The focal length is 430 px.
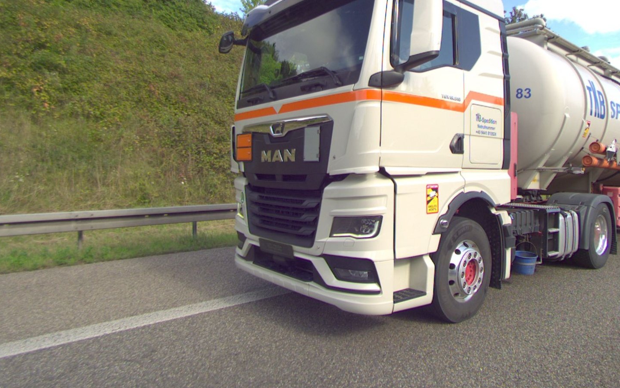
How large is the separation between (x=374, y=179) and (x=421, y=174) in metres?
0.52

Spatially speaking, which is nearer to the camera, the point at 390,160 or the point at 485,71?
the point at 390,160

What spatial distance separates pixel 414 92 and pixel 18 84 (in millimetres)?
13774

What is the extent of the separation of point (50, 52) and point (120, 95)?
2879mm

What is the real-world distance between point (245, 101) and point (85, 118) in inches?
437

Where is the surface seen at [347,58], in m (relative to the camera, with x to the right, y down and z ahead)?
(0.31, -1.06, 3.42)

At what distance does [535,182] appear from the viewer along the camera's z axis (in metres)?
6.62

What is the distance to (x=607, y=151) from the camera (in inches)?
257

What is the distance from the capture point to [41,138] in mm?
12198

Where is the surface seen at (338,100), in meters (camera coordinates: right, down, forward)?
(0.25, -0.77, 3.63)

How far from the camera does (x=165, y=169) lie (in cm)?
1261

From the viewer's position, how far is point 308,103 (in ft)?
12.9

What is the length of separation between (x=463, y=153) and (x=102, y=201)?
378 inches

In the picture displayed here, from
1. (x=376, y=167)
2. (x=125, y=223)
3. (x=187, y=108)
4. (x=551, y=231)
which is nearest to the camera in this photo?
(x=376, y=167)

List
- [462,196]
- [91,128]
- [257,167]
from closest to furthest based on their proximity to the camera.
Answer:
1. [462,196]
2. [257,167]
3. [91,128]

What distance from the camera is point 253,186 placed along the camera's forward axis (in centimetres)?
485

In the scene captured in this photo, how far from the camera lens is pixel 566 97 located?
18.9 ft

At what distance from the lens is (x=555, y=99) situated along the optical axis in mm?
5726

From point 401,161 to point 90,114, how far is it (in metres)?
12.9

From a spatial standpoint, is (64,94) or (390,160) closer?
(390,160)

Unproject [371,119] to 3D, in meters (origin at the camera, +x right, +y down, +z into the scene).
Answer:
(0.50, -0.57, 3.38)

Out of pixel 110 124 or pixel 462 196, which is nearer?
pixel 462 196

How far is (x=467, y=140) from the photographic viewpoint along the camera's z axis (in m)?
3.96
